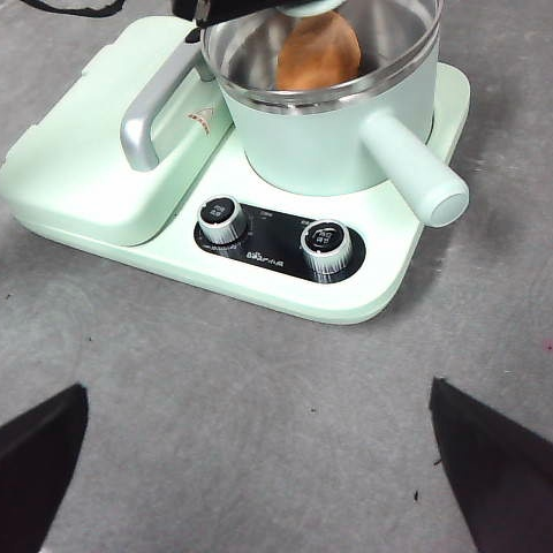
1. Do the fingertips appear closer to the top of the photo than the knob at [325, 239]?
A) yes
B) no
B
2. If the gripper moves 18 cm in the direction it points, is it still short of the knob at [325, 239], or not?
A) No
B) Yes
B
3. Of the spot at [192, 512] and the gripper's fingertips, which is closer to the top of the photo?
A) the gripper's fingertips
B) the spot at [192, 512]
A
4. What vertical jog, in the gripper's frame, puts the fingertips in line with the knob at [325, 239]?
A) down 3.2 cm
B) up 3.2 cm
A
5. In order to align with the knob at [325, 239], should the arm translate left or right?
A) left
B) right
B
